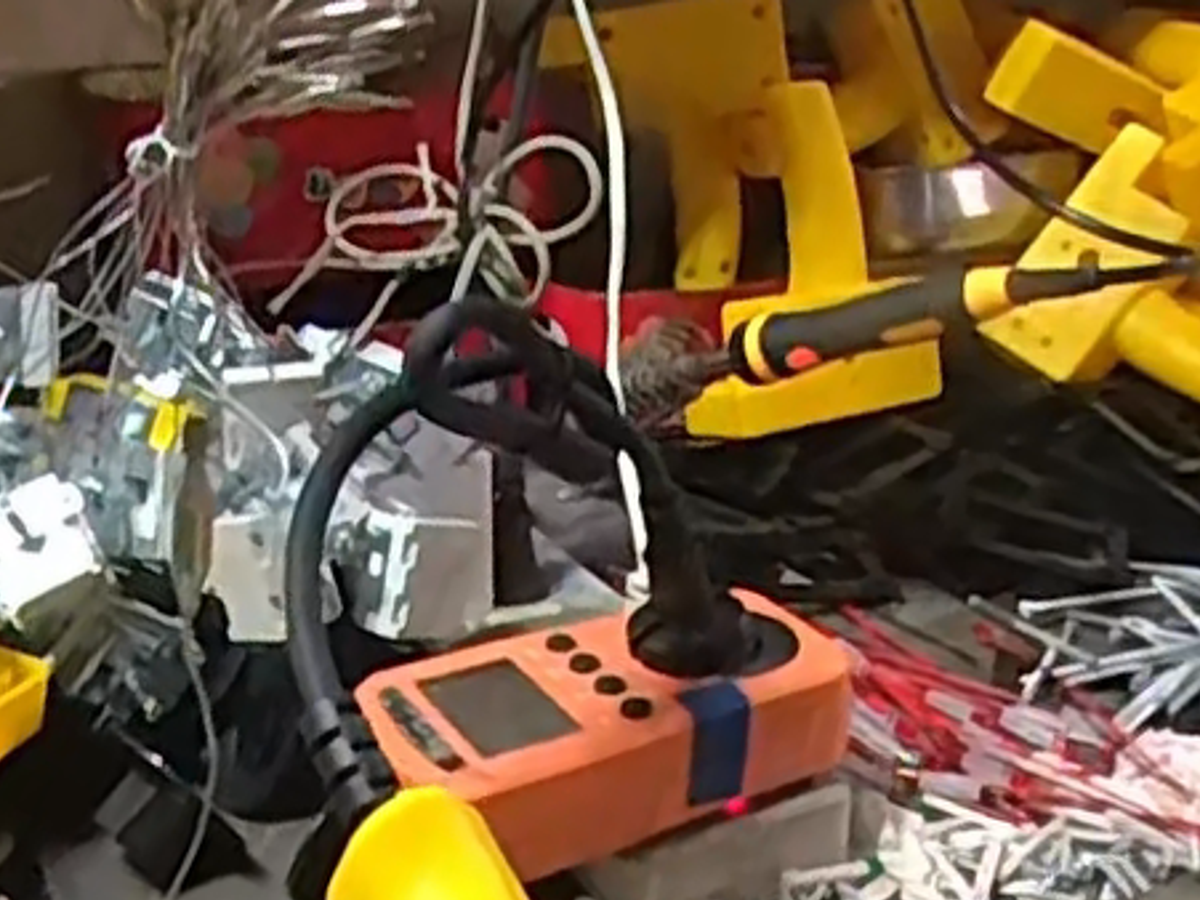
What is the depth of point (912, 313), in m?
0.496
